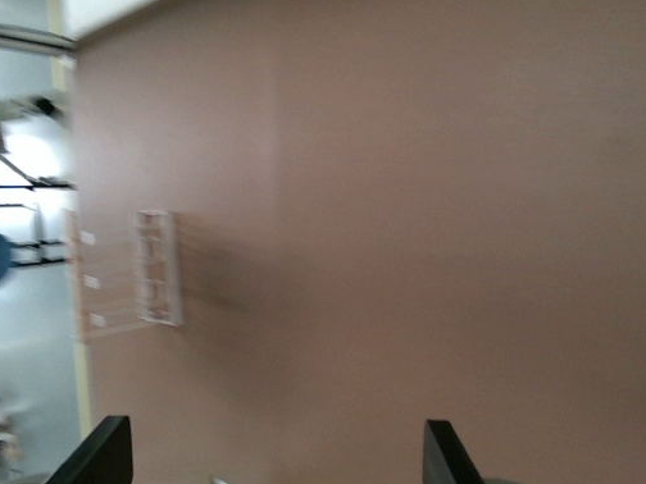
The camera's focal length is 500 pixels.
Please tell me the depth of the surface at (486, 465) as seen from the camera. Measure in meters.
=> 0.575 m or so.
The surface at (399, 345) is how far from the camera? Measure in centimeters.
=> The depth is 64.5 cm.
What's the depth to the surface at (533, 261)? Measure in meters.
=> Estimated at 0.519 m.
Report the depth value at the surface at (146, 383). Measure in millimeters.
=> Roughly 1135 mm from the viewpoint.
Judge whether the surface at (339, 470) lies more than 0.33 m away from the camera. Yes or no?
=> yes
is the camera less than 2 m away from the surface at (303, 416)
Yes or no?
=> yes
